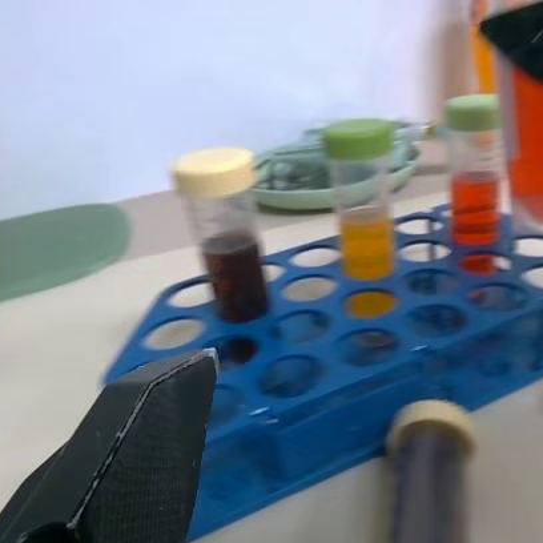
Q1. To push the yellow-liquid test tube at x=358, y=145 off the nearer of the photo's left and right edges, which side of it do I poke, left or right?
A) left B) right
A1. A

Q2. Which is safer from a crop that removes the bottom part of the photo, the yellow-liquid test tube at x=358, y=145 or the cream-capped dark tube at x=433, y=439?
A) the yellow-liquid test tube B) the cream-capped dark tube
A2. A

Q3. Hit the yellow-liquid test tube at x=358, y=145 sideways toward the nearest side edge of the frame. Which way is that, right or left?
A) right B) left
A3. A

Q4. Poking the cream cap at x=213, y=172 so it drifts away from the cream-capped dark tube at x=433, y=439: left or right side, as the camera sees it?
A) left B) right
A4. B

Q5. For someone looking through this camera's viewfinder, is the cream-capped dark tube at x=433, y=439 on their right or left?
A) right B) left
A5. A

